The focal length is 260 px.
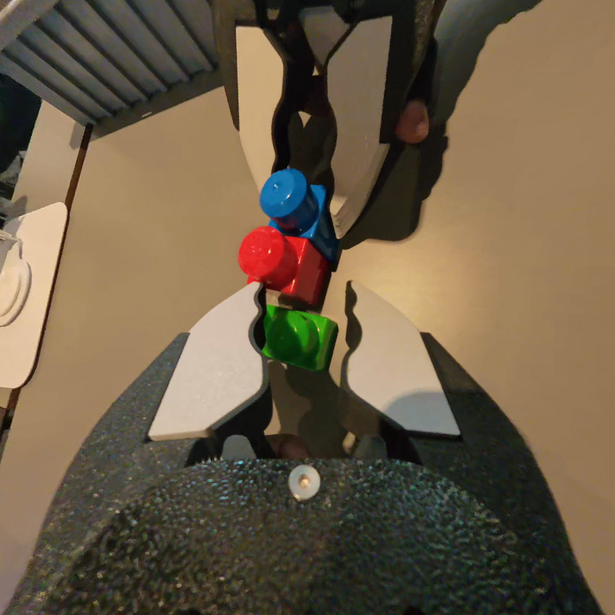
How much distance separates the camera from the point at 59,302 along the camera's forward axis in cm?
28.9

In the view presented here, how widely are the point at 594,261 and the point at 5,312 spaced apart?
533 mm

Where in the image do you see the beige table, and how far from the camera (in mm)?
[499,266], 135 mm

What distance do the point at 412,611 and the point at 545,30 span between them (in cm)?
26.1

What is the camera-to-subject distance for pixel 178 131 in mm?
266

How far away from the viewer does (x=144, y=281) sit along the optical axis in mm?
241

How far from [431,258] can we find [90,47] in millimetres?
369

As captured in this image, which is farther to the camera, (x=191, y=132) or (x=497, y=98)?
(x=191, y=132)

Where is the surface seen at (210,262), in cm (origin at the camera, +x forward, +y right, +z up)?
(21.4, -8.0, 3.7)

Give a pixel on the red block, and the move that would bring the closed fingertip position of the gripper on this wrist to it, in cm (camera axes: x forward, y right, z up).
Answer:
(286,266), offset (-1.3, -1.0, 0.9)

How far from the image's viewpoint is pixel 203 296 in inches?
8.27

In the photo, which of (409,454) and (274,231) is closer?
(409,454)

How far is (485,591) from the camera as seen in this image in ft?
0.122

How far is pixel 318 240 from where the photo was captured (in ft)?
0.477

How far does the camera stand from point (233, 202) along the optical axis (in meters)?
0.218

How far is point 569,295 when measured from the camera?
12.2cm

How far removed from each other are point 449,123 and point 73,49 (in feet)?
1.180

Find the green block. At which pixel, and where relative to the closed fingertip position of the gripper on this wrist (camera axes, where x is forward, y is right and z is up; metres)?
(299, 339), offset (-0.009, -0.003, -0.028)

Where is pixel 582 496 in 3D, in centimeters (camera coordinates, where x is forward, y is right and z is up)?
(10.8, 11.5, -7.9)
